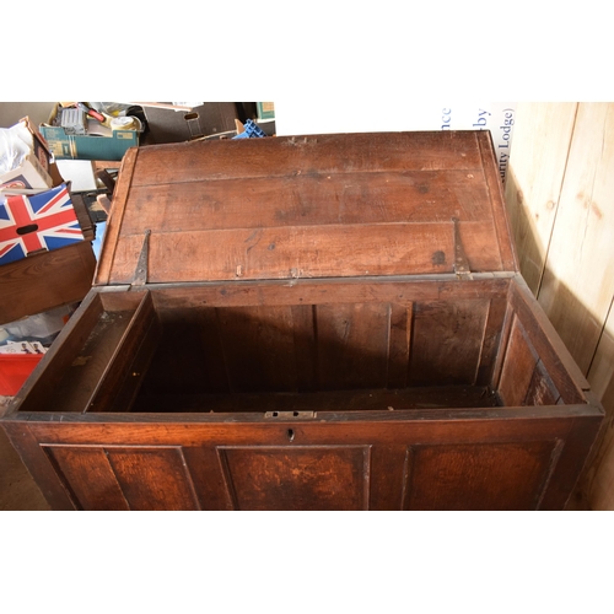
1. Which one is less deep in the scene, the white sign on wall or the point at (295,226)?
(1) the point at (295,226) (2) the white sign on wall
1
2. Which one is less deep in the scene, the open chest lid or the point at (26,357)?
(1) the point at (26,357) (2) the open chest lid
2
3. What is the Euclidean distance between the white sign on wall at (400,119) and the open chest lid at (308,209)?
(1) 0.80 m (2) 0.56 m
2
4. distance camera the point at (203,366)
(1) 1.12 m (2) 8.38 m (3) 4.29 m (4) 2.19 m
4
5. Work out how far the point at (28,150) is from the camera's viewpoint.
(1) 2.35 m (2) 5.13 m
1
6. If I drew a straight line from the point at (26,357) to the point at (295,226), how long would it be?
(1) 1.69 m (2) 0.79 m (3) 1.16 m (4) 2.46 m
3
